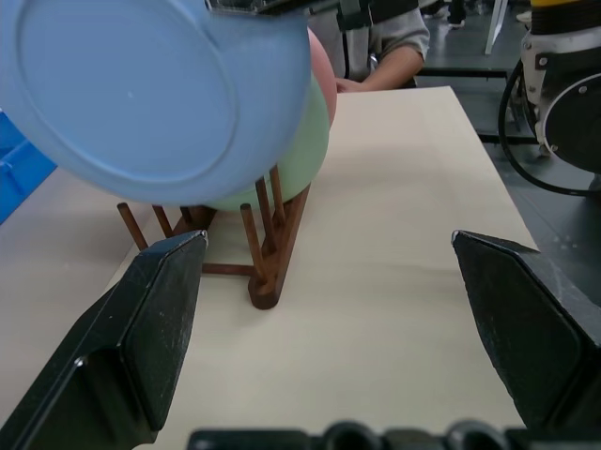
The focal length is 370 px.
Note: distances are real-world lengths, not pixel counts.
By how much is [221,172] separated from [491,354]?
18.4 cm

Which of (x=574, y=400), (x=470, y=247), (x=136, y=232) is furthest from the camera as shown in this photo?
(x=136, y=232)

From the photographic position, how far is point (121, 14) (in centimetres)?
17.4

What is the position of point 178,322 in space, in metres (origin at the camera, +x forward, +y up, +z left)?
(0.080, -0.021, 0.026)

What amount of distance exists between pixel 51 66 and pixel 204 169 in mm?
96

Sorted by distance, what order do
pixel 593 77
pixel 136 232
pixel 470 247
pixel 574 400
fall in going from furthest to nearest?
pixel 136 232 > pixel 593 77 > pixel 470 247 > pixel 574 400

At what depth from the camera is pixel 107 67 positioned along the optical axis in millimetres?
193

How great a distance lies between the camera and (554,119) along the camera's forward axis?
25.2cm

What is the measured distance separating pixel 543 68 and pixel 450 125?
269 millimetres

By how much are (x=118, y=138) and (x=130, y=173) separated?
25 mm

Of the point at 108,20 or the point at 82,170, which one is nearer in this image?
the point at 108,20

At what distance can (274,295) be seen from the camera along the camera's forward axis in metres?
0.29

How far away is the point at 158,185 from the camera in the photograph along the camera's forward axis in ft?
0.79

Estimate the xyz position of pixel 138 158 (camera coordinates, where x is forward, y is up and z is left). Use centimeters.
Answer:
(22.9, 4.2, 10.0)

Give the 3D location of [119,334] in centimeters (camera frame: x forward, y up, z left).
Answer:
(5.9, -1.7, 2.9)

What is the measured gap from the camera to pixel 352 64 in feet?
3.06

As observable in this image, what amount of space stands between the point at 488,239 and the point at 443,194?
0.32 m

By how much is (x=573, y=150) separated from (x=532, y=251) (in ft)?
0.80

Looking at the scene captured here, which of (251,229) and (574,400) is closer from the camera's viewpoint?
(574,400)

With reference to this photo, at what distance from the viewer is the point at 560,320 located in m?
0.06

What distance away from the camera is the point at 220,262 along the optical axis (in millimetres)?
340

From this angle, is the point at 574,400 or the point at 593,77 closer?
the point at 574,400

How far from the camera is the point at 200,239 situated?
0.318ft
